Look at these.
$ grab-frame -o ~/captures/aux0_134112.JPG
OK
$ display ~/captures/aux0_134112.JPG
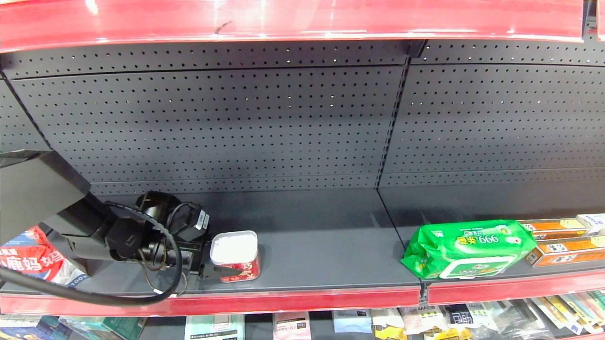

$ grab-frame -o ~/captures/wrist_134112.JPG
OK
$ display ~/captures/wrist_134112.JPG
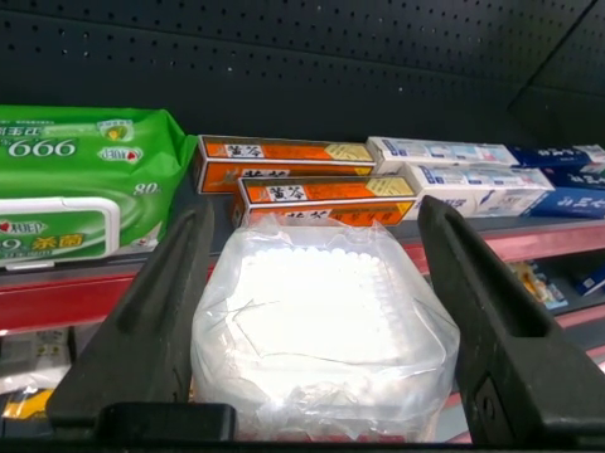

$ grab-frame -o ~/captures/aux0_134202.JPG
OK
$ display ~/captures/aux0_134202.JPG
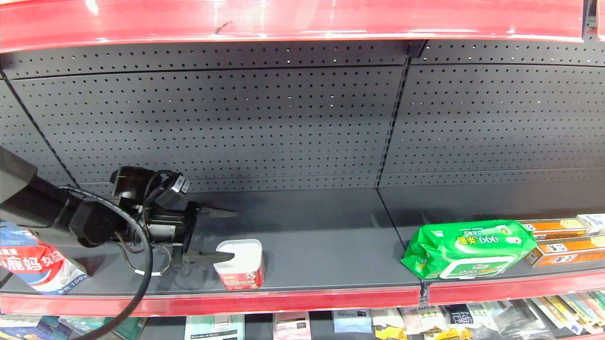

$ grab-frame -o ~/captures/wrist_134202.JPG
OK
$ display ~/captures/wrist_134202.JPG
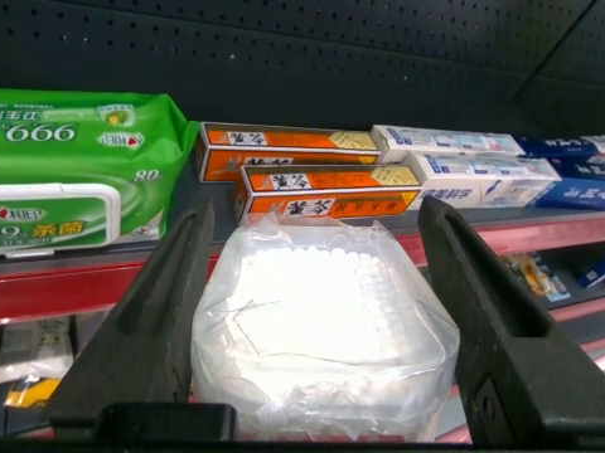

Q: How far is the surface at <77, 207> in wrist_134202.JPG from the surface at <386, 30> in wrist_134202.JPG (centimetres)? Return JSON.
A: {"value_cm": 50.2}
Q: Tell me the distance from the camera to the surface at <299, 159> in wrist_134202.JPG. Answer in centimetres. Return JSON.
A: {"value_cm": 40.2}
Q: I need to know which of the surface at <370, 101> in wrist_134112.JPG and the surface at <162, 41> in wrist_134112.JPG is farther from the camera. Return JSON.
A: {"value": "surface at <370, 101> in wrist_134112.JPG"}
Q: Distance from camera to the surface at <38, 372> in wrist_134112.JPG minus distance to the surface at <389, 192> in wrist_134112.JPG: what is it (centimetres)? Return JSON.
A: {"value_cm": 15.9}
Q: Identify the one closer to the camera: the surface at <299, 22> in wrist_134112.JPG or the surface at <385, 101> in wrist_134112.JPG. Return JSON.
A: {"value": "surface at <299, 22> in wrist_134112.JPG"}
